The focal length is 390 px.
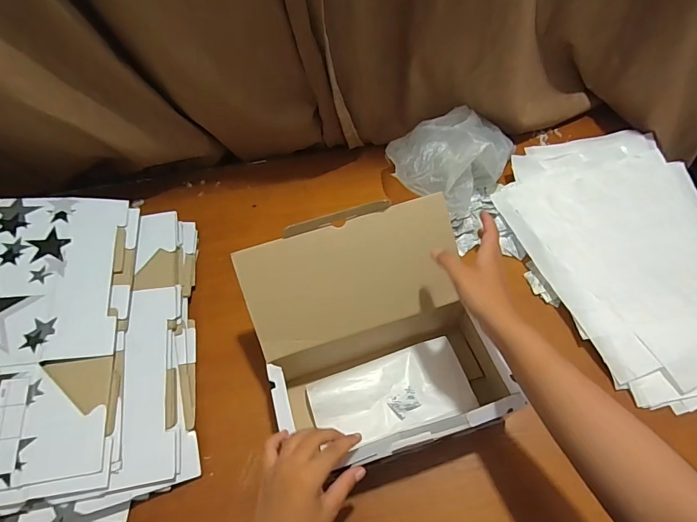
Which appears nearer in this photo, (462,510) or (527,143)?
(462,510)

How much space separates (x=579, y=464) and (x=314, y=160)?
669mm

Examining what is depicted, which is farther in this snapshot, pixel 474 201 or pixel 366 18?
pixel 474 201

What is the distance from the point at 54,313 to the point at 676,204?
946mm

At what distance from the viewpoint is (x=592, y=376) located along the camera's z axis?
0.55 m

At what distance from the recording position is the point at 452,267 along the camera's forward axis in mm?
419

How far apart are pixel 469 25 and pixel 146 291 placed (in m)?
0.62

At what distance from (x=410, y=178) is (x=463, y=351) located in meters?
0.28

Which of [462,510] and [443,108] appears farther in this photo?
[443,108]

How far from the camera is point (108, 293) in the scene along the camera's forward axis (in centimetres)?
57.7

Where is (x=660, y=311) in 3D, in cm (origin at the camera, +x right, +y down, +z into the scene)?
(43.9, 7.2, 55.1)

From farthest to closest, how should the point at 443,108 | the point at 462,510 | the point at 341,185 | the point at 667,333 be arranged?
1. the point at 341,185
2. the point at 443,108
3. the point at 667,333
4. the point at 462,510

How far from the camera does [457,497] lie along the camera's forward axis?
1.585 feet

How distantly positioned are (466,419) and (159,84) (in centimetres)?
65.5

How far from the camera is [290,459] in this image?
38.1 centimetres

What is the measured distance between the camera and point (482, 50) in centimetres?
58.5

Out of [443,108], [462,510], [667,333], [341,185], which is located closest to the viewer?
[462,510]

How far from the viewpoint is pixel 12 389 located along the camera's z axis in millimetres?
489

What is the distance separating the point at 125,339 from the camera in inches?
22.25

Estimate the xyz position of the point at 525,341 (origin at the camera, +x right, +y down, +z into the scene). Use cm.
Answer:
(16.7, 7.6, 37.0)

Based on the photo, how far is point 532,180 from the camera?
2.242 feet

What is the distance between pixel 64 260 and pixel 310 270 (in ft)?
1.27

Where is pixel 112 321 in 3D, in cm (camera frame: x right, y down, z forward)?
(-33.7, 8.7, 55.9)
